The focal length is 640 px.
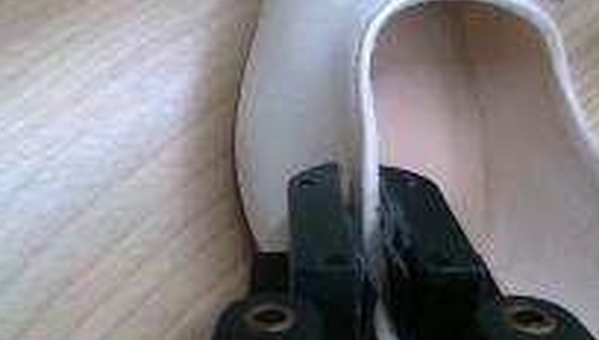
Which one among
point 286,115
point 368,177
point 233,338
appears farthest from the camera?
point 286,115

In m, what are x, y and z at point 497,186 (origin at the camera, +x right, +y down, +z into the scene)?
(0.051, 0.004, 0.165)

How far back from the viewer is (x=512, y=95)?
0.163 m

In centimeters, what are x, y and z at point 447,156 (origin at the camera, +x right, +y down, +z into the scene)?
(3.8, -0.3, 16.6)

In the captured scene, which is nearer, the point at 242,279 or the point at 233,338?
the point at 233,338

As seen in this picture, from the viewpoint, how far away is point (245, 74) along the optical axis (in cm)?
15.1

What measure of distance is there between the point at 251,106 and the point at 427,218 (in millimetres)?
55

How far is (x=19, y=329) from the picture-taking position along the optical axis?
0.116 m

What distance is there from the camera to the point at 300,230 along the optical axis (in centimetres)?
8.8

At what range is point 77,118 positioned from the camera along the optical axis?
13.6 centimetres

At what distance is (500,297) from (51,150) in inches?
3.71

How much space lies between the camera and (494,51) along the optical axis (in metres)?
0.165

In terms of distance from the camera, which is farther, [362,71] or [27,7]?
[27,7]

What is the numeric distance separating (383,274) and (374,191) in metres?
0.013

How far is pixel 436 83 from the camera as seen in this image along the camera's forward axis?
16.8 centimetres

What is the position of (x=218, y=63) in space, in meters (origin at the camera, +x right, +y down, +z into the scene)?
(-0.020, -0.026, 0.157)

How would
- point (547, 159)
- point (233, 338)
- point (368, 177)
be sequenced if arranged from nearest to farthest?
point (233, 338) → point (368, 177) → point (547, 159)

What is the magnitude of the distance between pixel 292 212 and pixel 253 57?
60 millimetres

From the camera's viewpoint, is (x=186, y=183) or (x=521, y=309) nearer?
(x=521, y=309)

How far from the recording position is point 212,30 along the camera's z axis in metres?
0.159

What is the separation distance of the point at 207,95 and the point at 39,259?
0.178 feet

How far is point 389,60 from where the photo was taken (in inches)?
6.48
